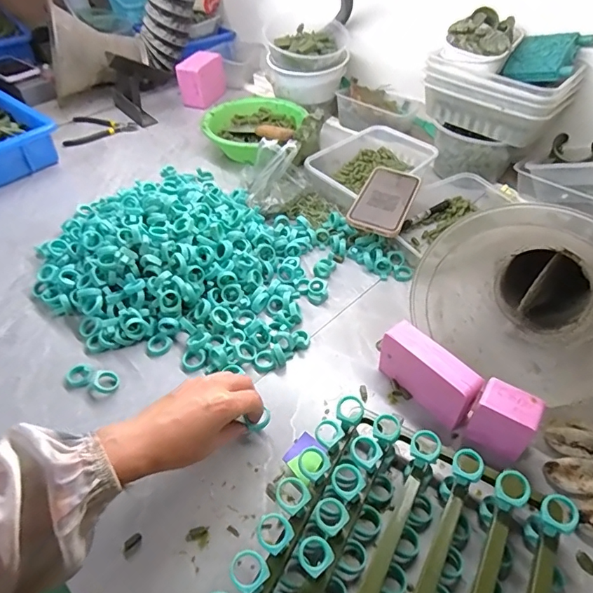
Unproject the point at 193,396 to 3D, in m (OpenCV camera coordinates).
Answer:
(-0.091, 0.089, 0.403)

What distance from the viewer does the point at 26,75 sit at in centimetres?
107.7

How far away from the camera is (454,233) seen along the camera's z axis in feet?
1.50

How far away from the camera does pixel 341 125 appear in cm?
97.1

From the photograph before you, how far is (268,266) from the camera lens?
648 millimetres

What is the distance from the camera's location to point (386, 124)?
0.90 m

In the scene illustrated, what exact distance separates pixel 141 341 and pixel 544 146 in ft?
2.40

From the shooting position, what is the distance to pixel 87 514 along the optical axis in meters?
0.35

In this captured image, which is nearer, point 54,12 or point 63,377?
point 63,377

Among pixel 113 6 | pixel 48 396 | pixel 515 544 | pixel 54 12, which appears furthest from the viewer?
pixel 113 6

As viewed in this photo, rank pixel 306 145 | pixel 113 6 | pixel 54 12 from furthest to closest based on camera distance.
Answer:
pixel 113 6, pixel 54 12, pixel 306 145

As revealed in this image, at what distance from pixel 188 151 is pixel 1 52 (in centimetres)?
69.3

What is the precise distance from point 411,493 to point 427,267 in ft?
0.74

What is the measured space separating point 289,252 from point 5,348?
1.297 ft

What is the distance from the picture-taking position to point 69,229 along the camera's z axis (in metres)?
0.70

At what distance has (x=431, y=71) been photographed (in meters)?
0.74

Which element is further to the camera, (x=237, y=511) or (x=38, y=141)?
(x=38, y=141)

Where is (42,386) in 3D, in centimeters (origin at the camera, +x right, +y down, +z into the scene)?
(-29.9, 10.6, 53.2)

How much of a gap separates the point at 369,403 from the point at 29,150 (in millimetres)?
763

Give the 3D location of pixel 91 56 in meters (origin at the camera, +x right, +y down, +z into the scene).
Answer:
(-0.456, -0.534, 1.007)

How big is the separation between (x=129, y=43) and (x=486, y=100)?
0.81 metres

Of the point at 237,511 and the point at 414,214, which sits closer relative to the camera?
the point at 237,511

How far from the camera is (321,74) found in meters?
0.90
